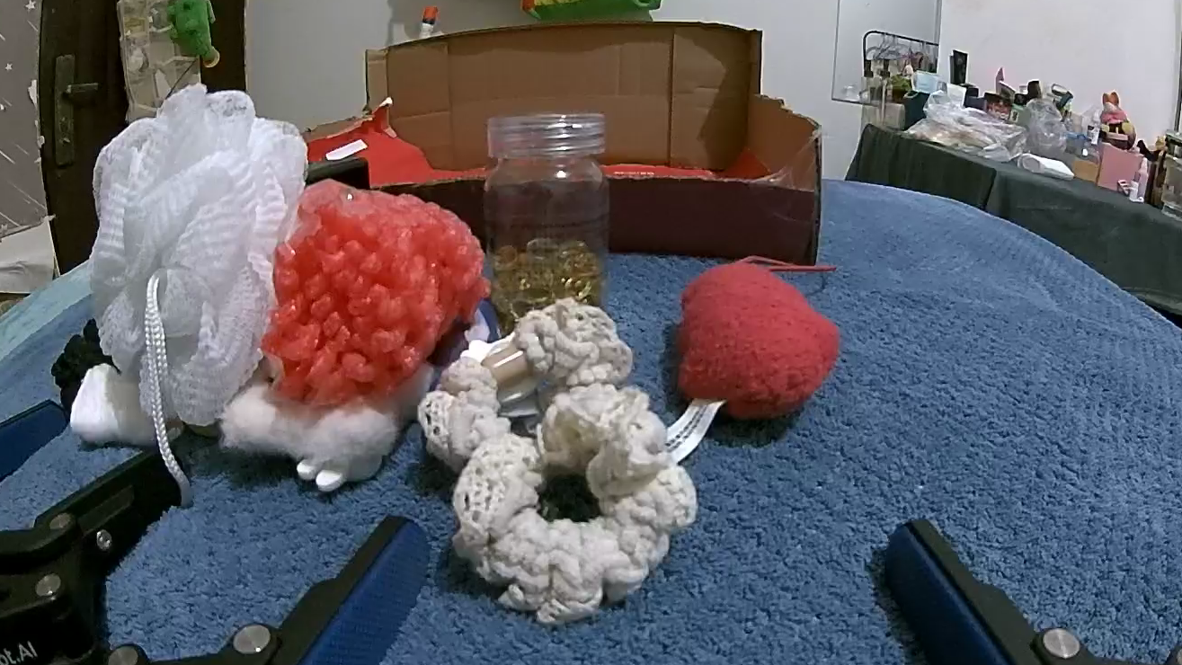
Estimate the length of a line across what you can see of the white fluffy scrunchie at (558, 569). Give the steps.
Real size ≈ 4.0 cm
Opposite edges: (455, 513), (658, 417)
Size in the image = √((658 - 455)² + (513 - 417)²) = 225 px
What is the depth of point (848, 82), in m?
1.220
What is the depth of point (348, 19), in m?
1.133
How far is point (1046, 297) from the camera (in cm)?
26.8
